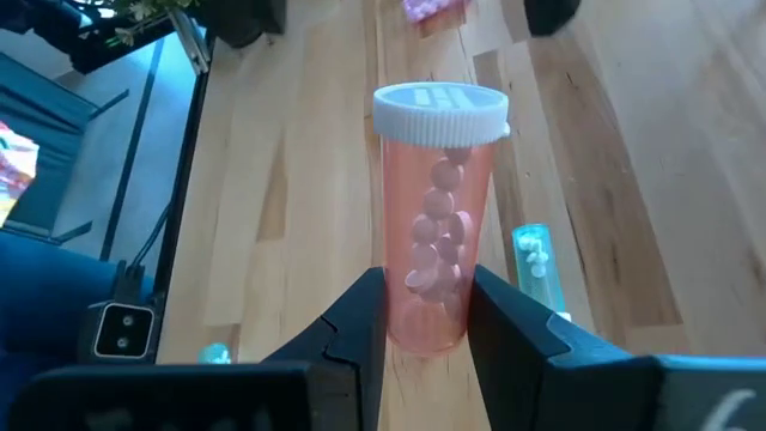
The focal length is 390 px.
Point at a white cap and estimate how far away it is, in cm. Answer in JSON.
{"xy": [442, 114], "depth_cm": 7.1}
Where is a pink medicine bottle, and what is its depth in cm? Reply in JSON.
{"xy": [437, 228], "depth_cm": 8.4}
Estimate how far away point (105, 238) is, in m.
1.779
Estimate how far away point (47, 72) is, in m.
2.179
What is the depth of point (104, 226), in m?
1.813
